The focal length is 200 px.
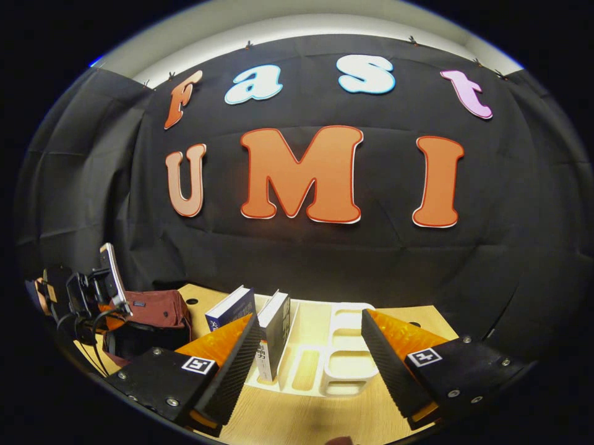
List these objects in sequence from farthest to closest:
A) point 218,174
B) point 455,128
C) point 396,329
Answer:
point 218,174 → point 455,128 → point 396,329

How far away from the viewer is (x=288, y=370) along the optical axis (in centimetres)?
35.4

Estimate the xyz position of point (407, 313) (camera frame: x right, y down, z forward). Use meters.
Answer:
(0.401, 0.374, 0.572)

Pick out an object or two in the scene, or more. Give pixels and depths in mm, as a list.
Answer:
- white slotted bookshelf (338,358): 267 mm

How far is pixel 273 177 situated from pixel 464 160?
1.977ft

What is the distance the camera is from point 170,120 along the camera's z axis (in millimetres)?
674

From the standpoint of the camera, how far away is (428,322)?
479 millimetres

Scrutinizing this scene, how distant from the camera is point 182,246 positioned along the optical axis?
2.544 feet

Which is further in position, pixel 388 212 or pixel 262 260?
pixel 262 260

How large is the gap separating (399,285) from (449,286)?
206 mm

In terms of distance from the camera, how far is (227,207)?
0.66 m

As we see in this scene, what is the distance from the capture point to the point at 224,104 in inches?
23.13

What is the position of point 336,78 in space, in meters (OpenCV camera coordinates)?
(0.122, -0.531, 0.472)

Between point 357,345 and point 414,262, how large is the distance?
1.252 feet

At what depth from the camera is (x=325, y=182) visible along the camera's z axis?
54.2 cm

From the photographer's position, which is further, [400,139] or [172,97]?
[172,97]

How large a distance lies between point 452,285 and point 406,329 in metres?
0.67

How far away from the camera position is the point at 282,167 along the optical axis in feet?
1.87
